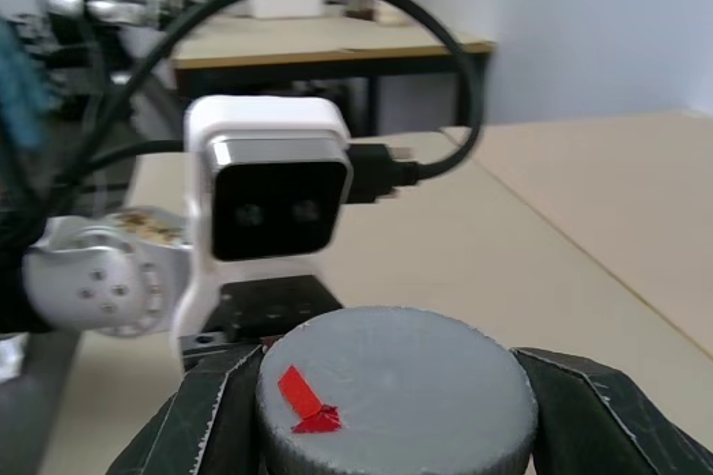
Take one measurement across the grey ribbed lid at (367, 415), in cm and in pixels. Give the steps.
True size: about 4.3 cm
Endpoints: (260, 415), (535, 415)
Size in pixels = 535 - 260 = 275 px
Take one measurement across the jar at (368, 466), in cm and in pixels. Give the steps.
True size: about 3.9 cm
Endpoints: (267, 465), (524, 469)
Size in pixels = sqrt((524 - 267)^2 + (469 - 465)^2) = 257 px
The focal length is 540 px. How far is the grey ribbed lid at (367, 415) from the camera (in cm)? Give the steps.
Distance from the camera = focal length * true size / size in pixels = 540 * 4.3 / 275 = 8.4 cm
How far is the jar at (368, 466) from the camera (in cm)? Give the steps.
Distance from the camera = focal length * true size / size in pixels = 540 * 3.9 / 257 = 8.2 cm
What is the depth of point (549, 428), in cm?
8.7
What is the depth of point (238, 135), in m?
0.149
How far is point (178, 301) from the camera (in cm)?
25.8
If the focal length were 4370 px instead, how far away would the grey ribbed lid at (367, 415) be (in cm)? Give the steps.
Distance from the camera = focal length * true size / size in pixels = 4370 * 4.3 / 275 = 68.3 cm
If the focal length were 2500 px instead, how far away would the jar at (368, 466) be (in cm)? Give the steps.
Distance from the camera = focal length * true size / size in pixels = 2500 * 3.9 / 257 = 37.9 cm
